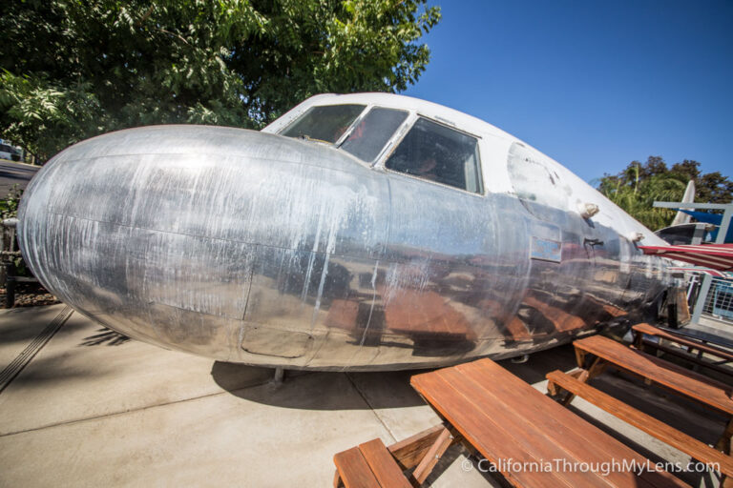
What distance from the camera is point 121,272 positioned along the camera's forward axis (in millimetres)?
1515

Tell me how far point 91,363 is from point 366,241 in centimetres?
320

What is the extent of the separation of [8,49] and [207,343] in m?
7.88

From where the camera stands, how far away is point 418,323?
1.91 metres

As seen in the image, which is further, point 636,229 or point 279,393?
point 636,229

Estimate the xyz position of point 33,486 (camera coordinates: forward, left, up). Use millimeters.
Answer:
(1591, 1892, -1382)

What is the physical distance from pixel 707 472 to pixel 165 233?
4591mm

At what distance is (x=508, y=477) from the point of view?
1.37m

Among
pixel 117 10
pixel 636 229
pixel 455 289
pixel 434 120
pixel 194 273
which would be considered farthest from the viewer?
pixel 117 10

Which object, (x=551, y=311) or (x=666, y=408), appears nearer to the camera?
(x=551, y=311)

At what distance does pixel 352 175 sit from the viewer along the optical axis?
5.86ft

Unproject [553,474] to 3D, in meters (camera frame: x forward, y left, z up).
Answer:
(1.44, -0.96, -1.18)

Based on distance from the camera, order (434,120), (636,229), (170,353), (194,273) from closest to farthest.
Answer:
(194,273)
(434,120)
(170,353)
(636,229)

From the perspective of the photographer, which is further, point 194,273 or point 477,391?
point 477,391

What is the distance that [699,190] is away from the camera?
1140 inches

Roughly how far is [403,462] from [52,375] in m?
3.21

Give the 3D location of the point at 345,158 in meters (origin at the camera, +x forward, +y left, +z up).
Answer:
(1.91, 0.15, 0.58)

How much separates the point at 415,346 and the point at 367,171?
1.29 metres

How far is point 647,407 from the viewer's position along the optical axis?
3426mm

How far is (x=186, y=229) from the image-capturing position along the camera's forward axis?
4.88 feet

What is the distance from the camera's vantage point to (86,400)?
228 centimetres

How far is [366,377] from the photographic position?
3.03 m

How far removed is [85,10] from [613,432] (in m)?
9.78
